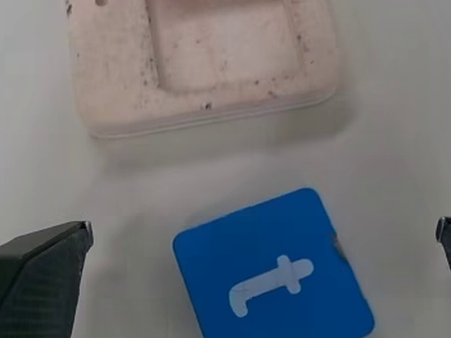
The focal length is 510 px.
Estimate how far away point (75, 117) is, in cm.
12.4
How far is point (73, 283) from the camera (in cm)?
9.2
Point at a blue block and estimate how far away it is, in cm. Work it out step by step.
Pixel: (278, 298)
Edges: (196, 315), (345, 259)
Span in pixels = √((345 - 196)² + (315 - 259)²) = 159 px
Actual span ≈ 3.0 cm
Distance = focal length · actual span / span in pixels = 510 · 3.0 / 159 = 9.6 cm
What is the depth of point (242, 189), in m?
0.12
